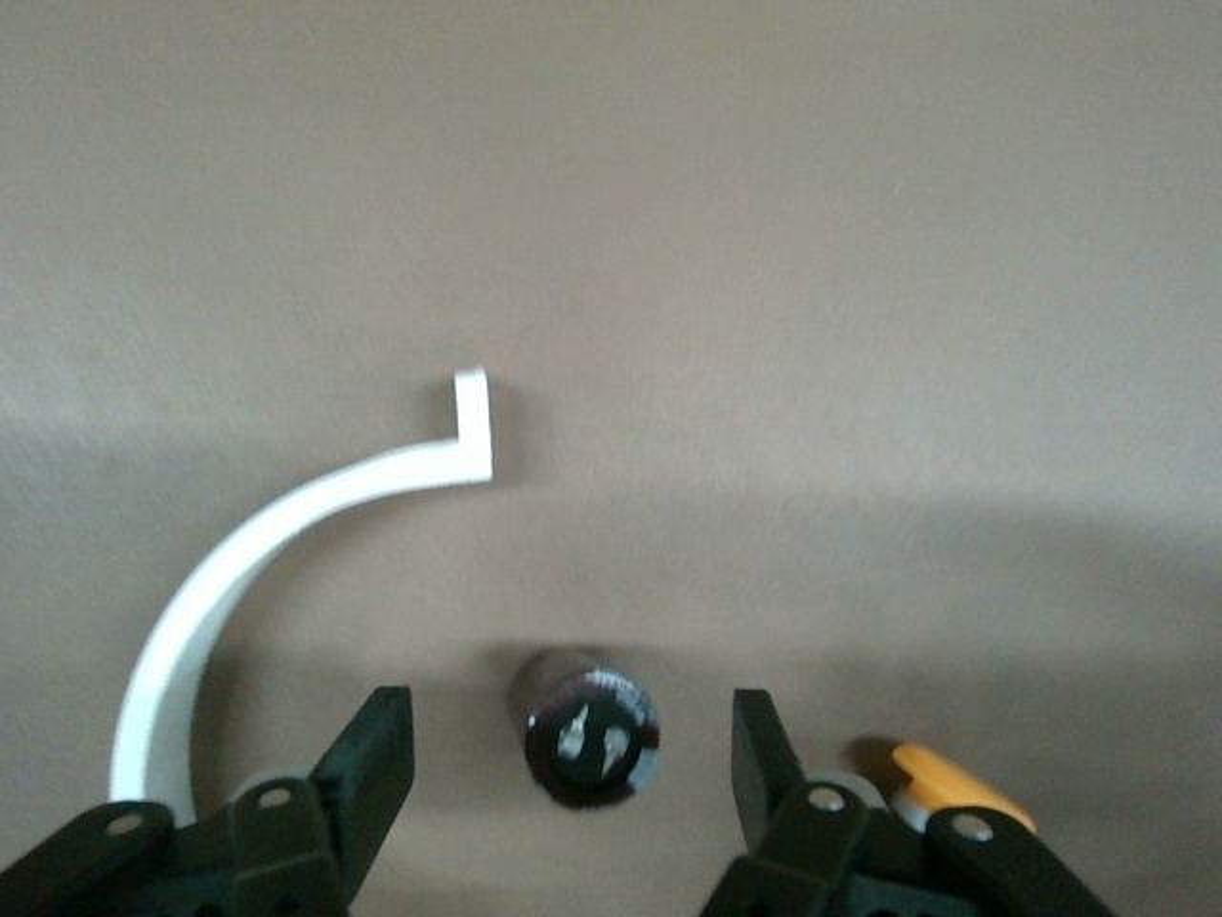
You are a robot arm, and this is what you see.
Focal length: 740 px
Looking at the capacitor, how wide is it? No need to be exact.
3cm.

